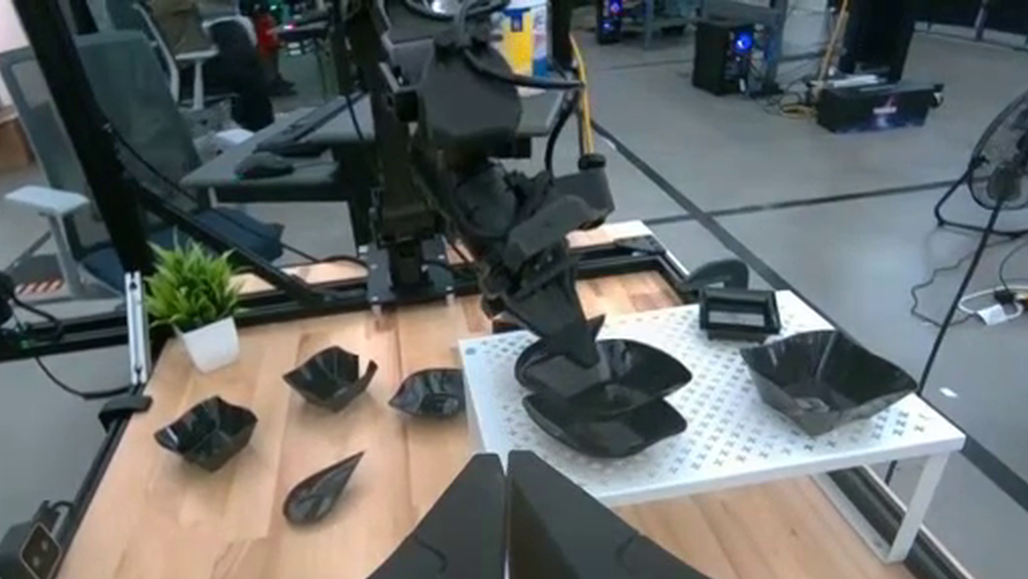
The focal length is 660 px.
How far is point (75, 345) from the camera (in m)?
0.932
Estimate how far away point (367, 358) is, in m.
0.845
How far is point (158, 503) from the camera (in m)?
0.660
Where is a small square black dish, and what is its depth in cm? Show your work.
Position in the image: (823, 380)
Opposite edges: (762, 399), (878, 357)
Size in the image = √((878 - 762)² + (399 - 357)²) = 123 px
True size ≈ 9.2 cm
Depth = focal length × true size / size in the image = 660 × 9.2 / 123 = 49.4 cm
